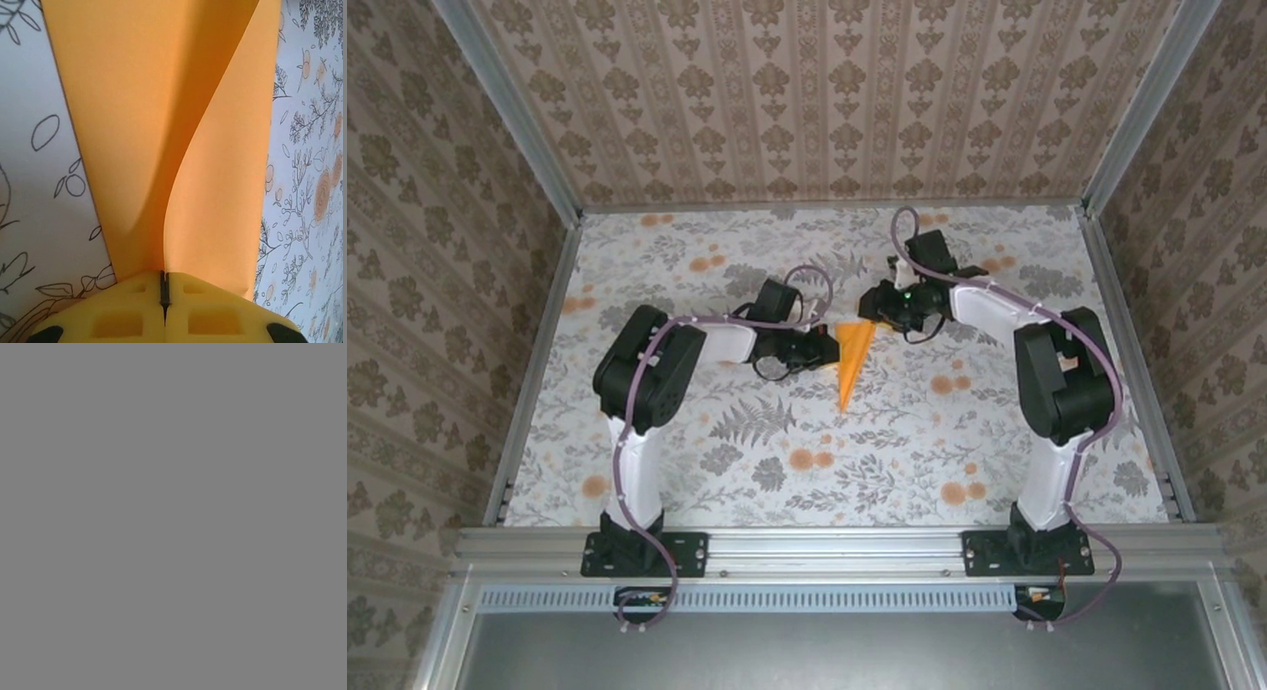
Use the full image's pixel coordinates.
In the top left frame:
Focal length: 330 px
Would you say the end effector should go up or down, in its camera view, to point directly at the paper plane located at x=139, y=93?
up

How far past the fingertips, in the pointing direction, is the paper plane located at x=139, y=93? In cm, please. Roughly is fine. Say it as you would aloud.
one centimetre

